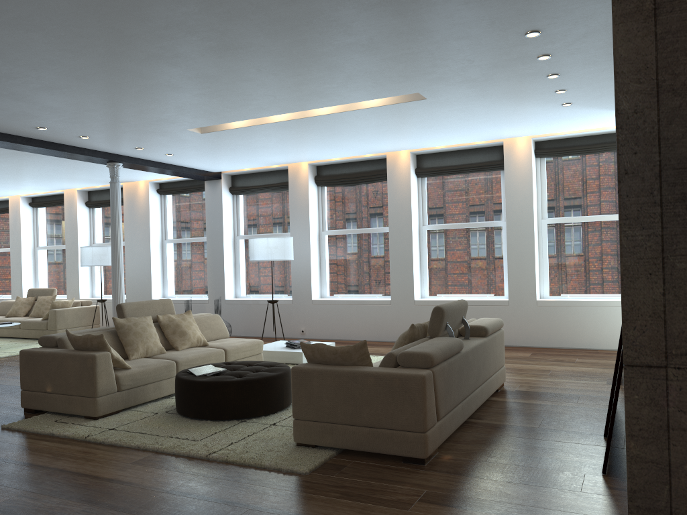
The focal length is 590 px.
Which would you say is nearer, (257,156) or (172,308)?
(172,308)

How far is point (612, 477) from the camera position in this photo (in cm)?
353

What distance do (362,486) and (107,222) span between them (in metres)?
10.8

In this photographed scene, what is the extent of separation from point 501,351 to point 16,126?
5.97m

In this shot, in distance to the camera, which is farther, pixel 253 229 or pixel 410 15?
pixel 253 229

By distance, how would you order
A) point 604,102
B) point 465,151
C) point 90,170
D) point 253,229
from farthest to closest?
point 253,229 → point 90,170 → point 465,151 → point 604,102

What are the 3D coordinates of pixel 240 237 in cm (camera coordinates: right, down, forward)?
(-194, -37, 1119)

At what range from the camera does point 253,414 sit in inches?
197

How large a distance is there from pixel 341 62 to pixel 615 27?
3610 mm

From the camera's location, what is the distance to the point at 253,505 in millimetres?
3263

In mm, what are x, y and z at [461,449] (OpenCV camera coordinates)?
(813, 1328, 4110)

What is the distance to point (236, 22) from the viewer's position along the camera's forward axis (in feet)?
13.5

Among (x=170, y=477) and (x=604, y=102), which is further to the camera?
(x=604, y=102)

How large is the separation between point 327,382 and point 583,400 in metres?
2.64

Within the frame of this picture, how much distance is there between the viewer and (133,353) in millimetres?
6008

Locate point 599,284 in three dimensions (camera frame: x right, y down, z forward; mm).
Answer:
(3634, 386, 8446)

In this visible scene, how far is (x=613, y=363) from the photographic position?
23.3ft

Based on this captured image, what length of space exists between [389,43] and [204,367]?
3226 mm

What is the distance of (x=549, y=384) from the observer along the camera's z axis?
608 centimetres

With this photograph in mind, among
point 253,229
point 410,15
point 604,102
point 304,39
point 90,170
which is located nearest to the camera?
point 410,15

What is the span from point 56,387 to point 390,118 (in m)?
4.53

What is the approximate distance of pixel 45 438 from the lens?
4671 millimetres

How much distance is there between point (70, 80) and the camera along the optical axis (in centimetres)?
526
